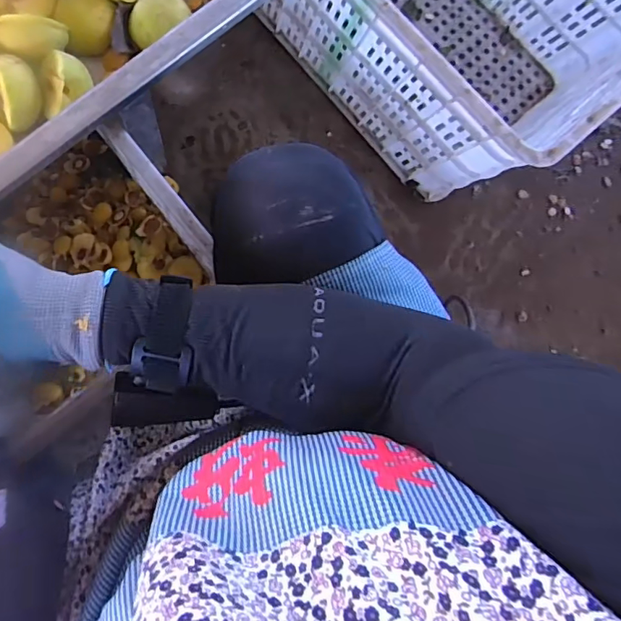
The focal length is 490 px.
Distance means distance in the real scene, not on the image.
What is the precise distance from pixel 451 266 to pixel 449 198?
0.118 meters

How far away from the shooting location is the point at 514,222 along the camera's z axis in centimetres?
94.2

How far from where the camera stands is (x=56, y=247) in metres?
0.653

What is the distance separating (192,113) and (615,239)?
777 mm

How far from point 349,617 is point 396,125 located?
700 mm

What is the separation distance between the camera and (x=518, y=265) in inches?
37.44

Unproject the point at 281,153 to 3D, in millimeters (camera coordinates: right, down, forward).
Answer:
(-22, -117, 350)

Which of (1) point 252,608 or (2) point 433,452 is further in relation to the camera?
(2) point 433,452

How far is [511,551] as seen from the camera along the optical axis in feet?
0.709

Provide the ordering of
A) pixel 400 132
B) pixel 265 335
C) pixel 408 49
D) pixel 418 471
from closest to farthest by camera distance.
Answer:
1. pixel 418 471
2. pixel 265 335
3. pixel 408 49
4. pixel 400 132

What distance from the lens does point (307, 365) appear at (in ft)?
0.986

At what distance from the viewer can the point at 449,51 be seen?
0.884 metres

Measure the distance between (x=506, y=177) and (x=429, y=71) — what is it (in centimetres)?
39.7

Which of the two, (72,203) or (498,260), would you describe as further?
(498,260)

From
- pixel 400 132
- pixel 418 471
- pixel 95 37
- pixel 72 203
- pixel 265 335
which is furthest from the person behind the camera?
pixel 400 132

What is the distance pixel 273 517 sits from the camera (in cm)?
24.6

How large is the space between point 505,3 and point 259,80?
1.490 ft

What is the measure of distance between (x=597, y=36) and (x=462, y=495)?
0.872m

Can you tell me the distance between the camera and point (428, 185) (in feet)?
2.783

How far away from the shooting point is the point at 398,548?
0.735 feet

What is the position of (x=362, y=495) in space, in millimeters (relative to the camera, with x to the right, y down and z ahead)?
(18, 77, 248)

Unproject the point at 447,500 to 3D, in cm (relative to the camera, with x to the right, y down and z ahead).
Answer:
(5.3, 7.5, 24.7)

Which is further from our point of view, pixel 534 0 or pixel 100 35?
pixel 534 0
